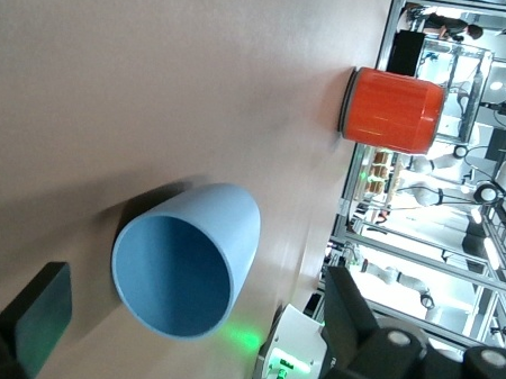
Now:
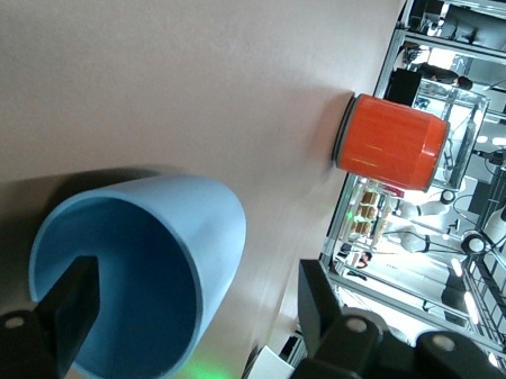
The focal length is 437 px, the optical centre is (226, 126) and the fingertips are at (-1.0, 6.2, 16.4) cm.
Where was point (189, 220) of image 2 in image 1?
[219, 226]
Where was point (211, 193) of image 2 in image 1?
[232, 198]
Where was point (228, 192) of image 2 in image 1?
[245, 194]
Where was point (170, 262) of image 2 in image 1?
[206, 250]
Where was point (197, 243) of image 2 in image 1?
[225, 240]
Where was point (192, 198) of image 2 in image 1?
[219, 205]
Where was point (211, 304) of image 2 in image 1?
[240, 279]
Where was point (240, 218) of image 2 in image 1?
[255, 214]
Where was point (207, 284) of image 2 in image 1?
[236, 267]
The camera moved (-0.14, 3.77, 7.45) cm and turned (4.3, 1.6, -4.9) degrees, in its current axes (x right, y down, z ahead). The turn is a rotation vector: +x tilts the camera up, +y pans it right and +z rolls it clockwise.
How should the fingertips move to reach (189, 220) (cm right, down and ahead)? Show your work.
Same point in image 1: (219, 226)
Lens distortion: small
Without the rotation = (219, 226) rotated by (-4.3, -1.6, 4.9) degrees = (196, 260)
Parallax in y = 260 − 220 = 40 px
Pixels from centre = 260 − 126 = 134 px
Depth = (focal length × move down − pixels from centre × move ahead) / parallax = (437 × 3.77 − 134 × 7.45) / 40 = (1647.49 − 998.3) / 40 = 649.19 / 40 = 16.2 cm
Right of the camera = (x − centre x) × depth / focal length = (189 − 226) × 16.2 / 437 = -1.4 cm
Down from the camera = (y − centre y) × depth / focal length = (220 − 126) × 16.2 / 437 = 3.5 cm
Offset = (right, down, depth) − fingertips = (-1.4, 3.5, 16.2) − (-1.0, 6.2, 16.4) = (-0.4, -2.7, -0.2) cm
Between the fingers? no
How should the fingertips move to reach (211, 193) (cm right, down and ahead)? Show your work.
Same point in image 1: (232, 198)
Lens distortion: small
Without the rotation = (232, 198) rotated by (-4.3, -1.6, 4.9) degrees = (212, 232)
Parallax in y = 232 − 193 = 39 px
Pixels from centre = 232 − 126 = 106 px
Depth = (focal length × move down − pixels from centre × move ahead) / parallax = (437 × 3.77 − 106 × 7.45) / 39 = (1647.49 − 789.7) / 39 = 857.79 / 39 = 22.0 cm
Right of the camera = (x − centre x) × depth / focal length = (211 − 226) × 22.0 / 437 = -0.8 cm
Down from the camera = (y − centre y) × depth / focal length = (193 − 126) × 22.0 / 437 = 3.4 cm
Offset = (right, down, depth) − fingertips = (-0.8, 3.4, 22.0) − (-1.0, 6.2, 16.4) = (0.2, -2.8, 5.6) cm
Between the fingers? no
